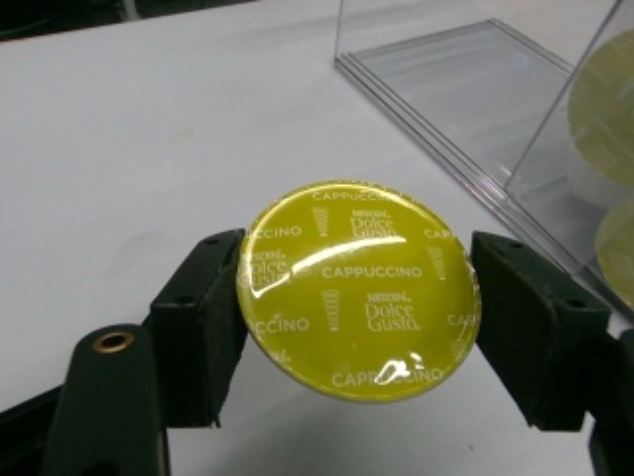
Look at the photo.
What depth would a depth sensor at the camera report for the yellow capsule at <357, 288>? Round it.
9 cm
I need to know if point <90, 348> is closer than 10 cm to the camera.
Yep
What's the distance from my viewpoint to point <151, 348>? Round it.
7 cm
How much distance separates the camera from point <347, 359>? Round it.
8 cm
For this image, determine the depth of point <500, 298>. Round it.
9 cm
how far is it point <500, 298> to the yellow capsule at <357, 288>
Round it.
3 cm
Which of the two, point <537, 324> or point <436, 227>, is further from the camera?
Point <436, 227>
